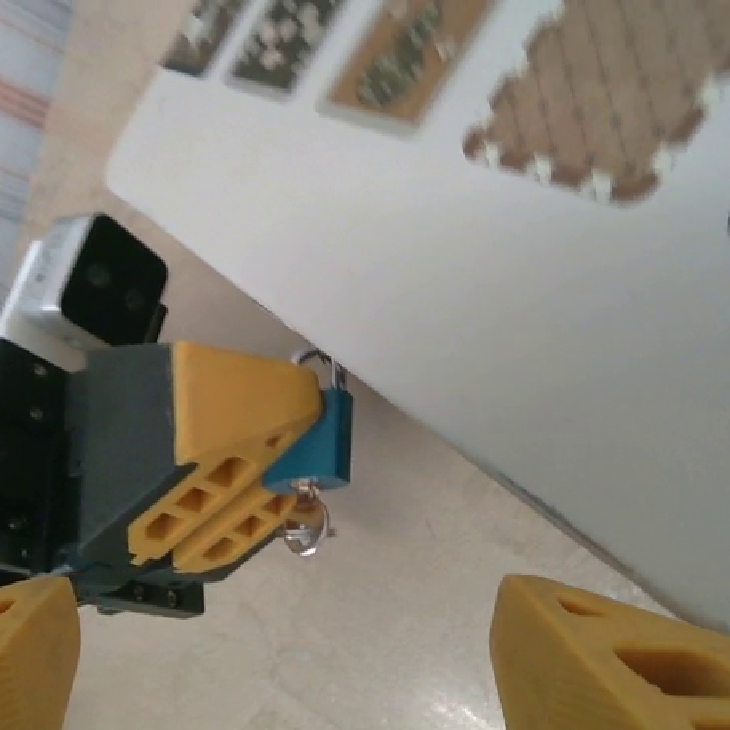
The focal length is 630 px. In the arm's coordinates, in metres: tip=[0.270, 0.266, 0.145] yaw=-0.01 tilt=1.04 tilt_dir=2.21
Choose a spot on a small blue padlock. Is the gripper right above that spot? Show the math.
Small blue padlock: at (317, 446)
Going straight down, the gripper lands at: (617, 587)
Error right in the picture: about -0.037 m
Error up in the picture: about 0.036 m
Picture right, in the arm's axes = (cos(yaw), sin(yaw)) = (cos(-0.01), sin(-0.01)) = (1.000, -0.010)
Picture up, in the arm's axes = (-sin(yaw), cos(yaw)) = (0.010, 1.000)
Move = error right * picture right + error up * picture up = -0.037 * (1.000, -0.010) + 0.036 * (0.010, 1.000) = (-0.037, 0.036) m
Target = tip + move = (0.270, 0.266) + (-0.037, 0.036) = (0.233, 0.302) m
Length of the move = sqrt((-0.037)^2 + 0.036^2) = 0.052 m
Lined up (within 0.02 m)? 0.052 >= 0.02, so no
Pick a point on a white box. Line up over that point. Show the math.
White box: at (524, 304)
Going straight down, the gripper lands at: (617, 587)
Error right in the picture: about 0.030 m, ignoring height (the point only appears left of the landing spot because of the viewpoint)
Error up in the picture: about 0.047 m
Picture right, in the arm's axes = (cos(yaw), sin(yaw)) = (cos(-0.01), sin(-0.01)) = (1.000, -0.010)
Picture up, in the arm's axes = (-sin(yaw), cos(yaw)) = (0.010, 1.000)
Move = error right * picture right + error up * picture up = 0.030 * (1.000, -0.010) + 0.047 * (0.010, 1.000) = (0.030, 0.047) m
Target = tip + move = (0.270, 0.266) + (0.030, 0.047) = (0.300, 0.313) m
Length of the move = sqrt(0.030^2 + 0.047^2) = 0.056 m
Lined up to begin with (within 0.02 m)? 0.056 >= 0.02, so no
